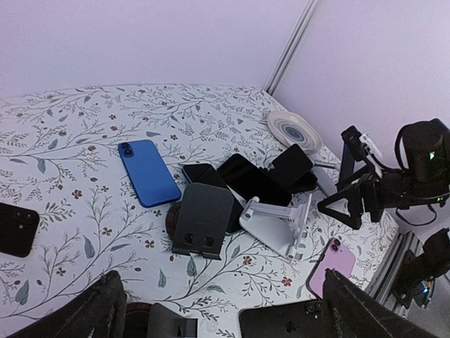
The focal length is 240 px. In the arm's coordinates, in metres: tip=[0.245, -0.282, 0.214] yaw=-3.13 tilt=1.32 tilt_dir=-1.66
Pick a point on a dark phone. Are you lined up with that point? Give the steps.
Dark phone: at (240, 174)
Where the gripper would land if it went straight down: (166, 331)
Gap right in the picture ~ 0.106 m
Gap up in the picture ~ 0.298 m
Picture right, in the arm's axes = (cos(yaw), sin(yaw)) = (cos(-3.13), sin(-3.13)) = (-1.000, -0.012)
Picture up, in the arm's axes = (-sin(yaw), cos(yaw)) = (0.012, -1.000)
Move = gap right * picture right + gap up * picture up = 0.106 * (-1.000, -0.012) + 0.298 * (0.012, -1.000) = (-0.102, -0.299) m
Goal = tip + move = (0.245, -0.282) + (-0.102, -0.299) = (0.143, -0.581) m
Length of the move = sqrt((-0.102)**2 + (-0.299)**2) = 0.316 m
Lined up (within 0.02 m)? 0.316 >= 0.02, so no
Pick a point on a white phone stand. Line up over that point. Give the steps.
White phone stand: at (260, 218)
Where the gripper would land if it went straight down: (166, 331)
Gap right in the picture ~ 0.143 m
Gap up in the picture ~ 0.207 m
Picture right, in the arm's axes = (cos(yaw), sin(yaw)) = (cos(-3.13), sin(-3.13)) = (-1.000, -0.012)
Picture up, in the arm's axes = (-sin(yaw), cos(yaw)) = (0.012, -1.000)
Move = gap right * picture right + gap up * picture up = 0.143 * (-1.000, -0.012) + 0.207 * (0.012, -1.000) = (-0.141, -0.209) m
Goal = tip + move = (0.245, -0.282) + (-0.141, -0.209) = (0.104, -0.491) m
Length of the move = sqrt((-0.141)**2 + (-0.209)**2) = 0.252 m
Lined up to begin with (within 0.02 m)? 0.252 >= 0.02, so no
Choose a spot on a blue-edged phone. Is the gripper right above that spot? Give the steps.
Blue-edged phone: at (155, 186)
Where the gripper would land if it went straight down: (166, 331)
Gap right in the picture ~ -0.039 m
Gap up in the picture ~ 0.224 m
Picture right, in the arm's axes = (cos(yaw), sin(yaw)) = (cos(-3.13), sin(-3.13)) = (-1.000, -0.012)
Picture up, in the arm's axes = (-sin(yaw), cos(yaw)) = (0.012, -1.000)
Move = gap right * picture right + gap up * picture up = -0.039 * (-1.000, -0.012) + 0.224 * (0.012, -1.000) = (0.042, -0.224) m
Goal = tip + move = (0.245, -0.282) + (0.042, -0.224) = (0.287, -0.506) m
Length of the move = sqrt(0.042**2 + (-0.224)**2) = 0.228 m
Lined up (within 0.02 m)? 0.228 >= 0.02, so no
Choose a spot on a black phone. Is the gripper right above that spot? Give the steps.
Black phone: at (202, 172)
Where the gripper would land if it went straight down: (166, 331)
Gap right in the picture ~ 0.033 m
Gap up in the picture ~ 0.277 m
Picture right, in the arm's axes = (cos(yaw), sin(yaw)) = (cos(-3.13), sin(-3.13)) = (-1.000, -0.012)
Picture up, in the arm's axes = (-sin(yaw), cos(yaw)) = (0.012, -1.000)
Move = gap right * picture right + gap up * picture up = 0.033 * (-1.000, -0.012) + 0.277 * (0.012, -1.000) = (-0.030, -0.277) m
Goal = tip + move = (0.245, -0.282) + (-0.030, -0.277) = (0.215, -0.559) m
Length of the move = sqrt((-0.030)**2 + (-0.277)**2) = 0.279 m
Lined up (within 0.02 m)? 0.279 >= 0.02, so no
